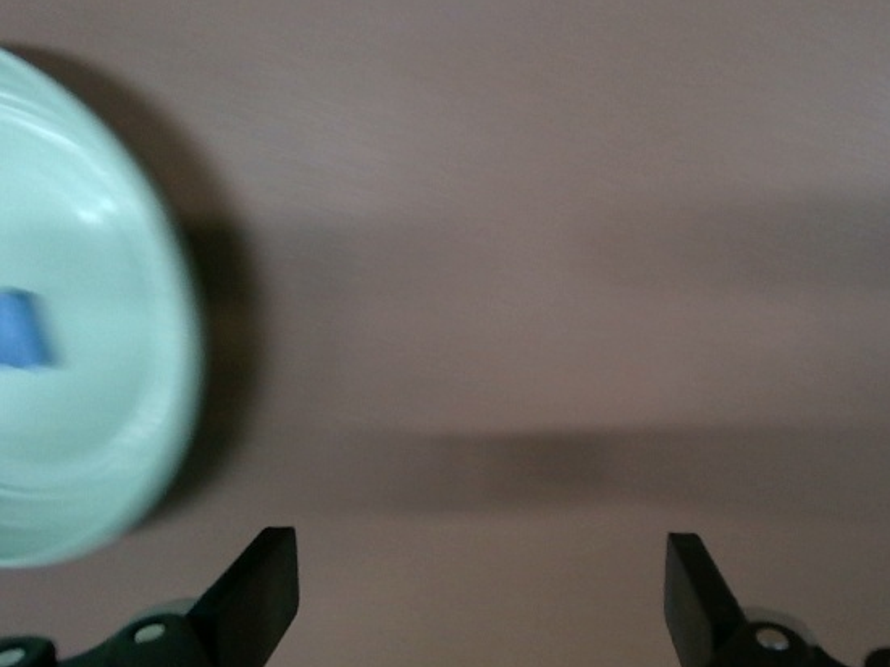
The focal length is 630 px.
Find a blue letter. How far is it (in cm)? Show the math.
Pixel: (20, 331)
Endpoints: (26, 293), (26, 369)
Size in pixels = 369 − 293 = 76 px
Physical size ≈ 3.0 cm
Distance = focal length × physical size ÷ size in pixels = 630 × 3.0 ÷ 76 = 24.9 cm
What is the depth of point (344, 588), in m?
0.256
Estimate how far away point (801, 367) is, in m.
0.214
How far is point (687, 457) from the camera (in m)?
0.226
